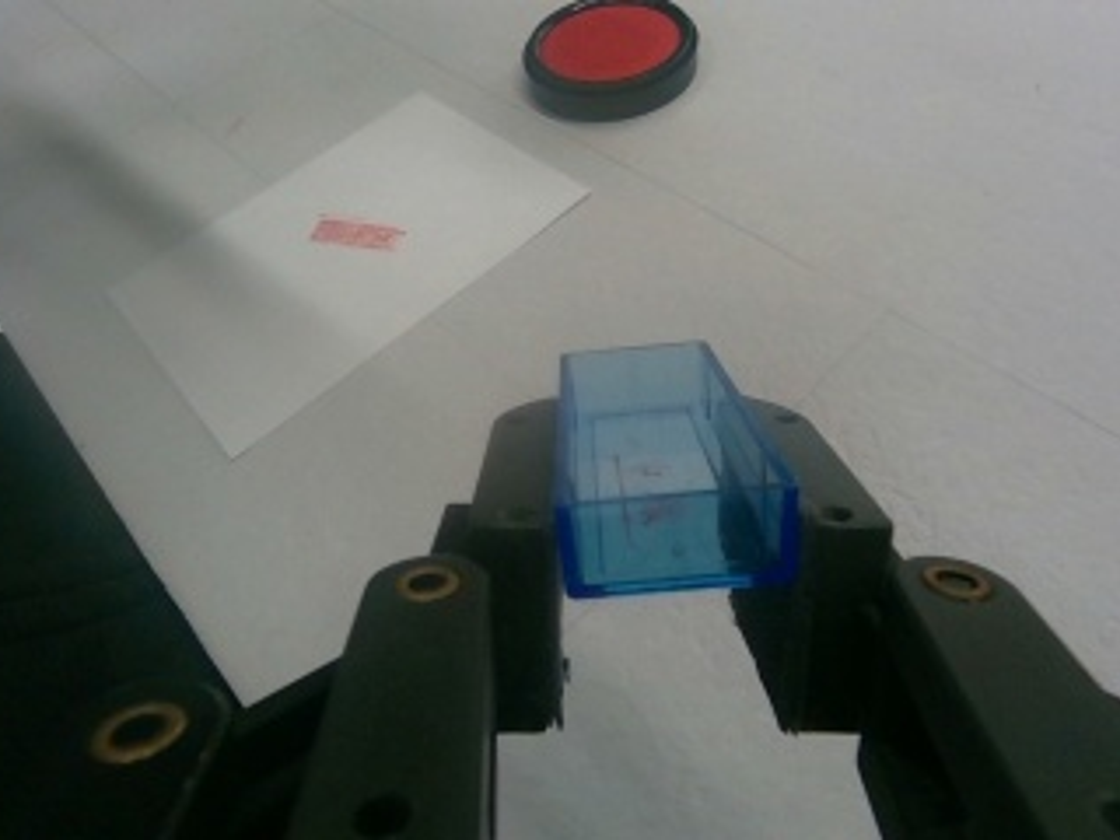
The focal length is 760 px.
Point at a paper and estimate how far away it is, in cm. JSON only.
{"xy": [313, 274], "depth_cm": 26.5}
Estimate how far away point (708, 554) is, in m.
0.08
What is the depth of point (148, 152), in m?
0.32
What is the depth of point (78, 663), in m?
0.20
